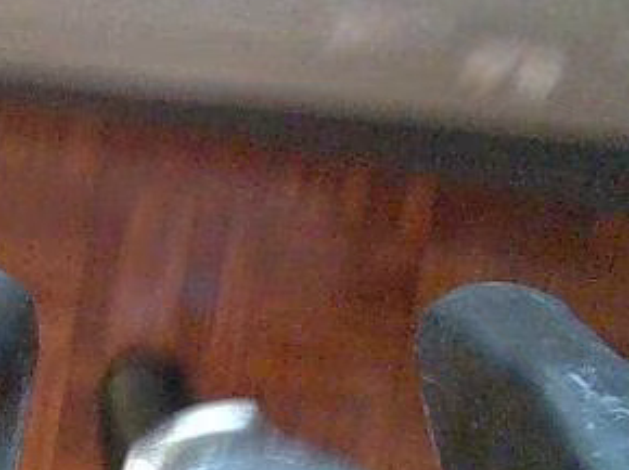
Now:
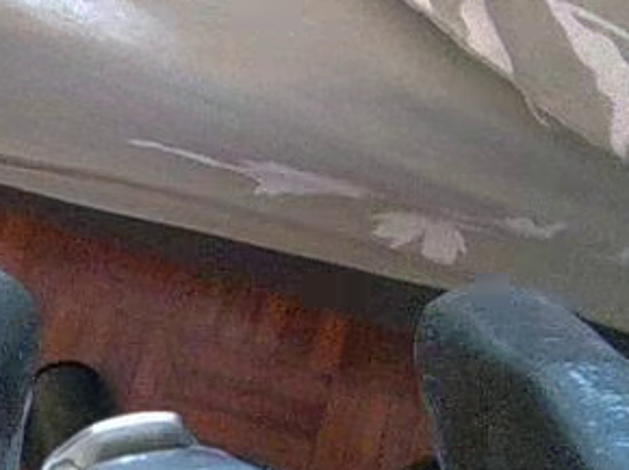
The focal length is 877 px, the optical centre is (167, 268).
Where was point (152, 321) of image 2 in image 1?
[234, 206]
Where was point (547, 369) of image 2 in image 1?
on the gripper
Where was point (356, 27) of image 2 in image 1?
out of view
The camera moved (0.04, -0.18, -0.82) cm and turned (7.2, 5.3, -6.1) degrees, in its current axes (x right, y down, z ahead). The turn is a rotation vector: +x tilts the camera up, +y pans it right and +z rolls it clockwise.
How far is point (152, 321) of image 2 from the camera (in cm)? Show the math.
Match in image 1: (234, 206)
Lens distortion: small
Without the rotation = (234, 206) rotated by (-7.2, -5.3, 6.1) degrees = (153, 319)
Shift in y = 319 − 321 = -2 px, too small to triangulate
Estimated depth ≈ 68.3 cm
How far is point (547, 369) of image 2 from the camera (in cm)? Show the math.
Match in image 1: it moves with the camera, so can't triangulate
Estimated depth ≈ 7.5 cm
